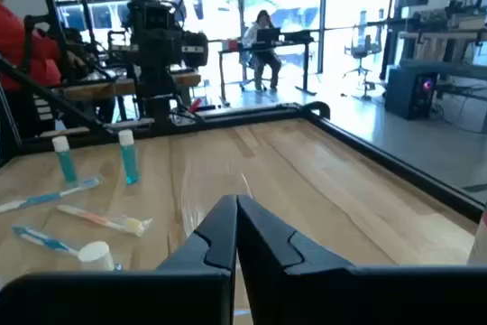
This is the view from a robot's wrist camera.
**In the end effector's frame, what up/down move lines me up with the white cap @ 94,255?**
It's 8.6 centimetres down.

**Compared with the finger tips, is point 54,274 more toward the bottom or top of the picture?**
Point 54,274 is closer to the bottom edge than the finger tips.

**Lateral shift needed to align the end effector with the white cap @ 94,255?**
About 9.7 centimetres left, I think.

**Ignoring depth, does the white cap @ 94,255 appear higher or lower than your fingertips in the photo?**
In the photo, the white cap @ 94,255 appears lower than the fingertips.

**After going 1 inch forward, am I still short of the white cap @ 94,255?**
yes

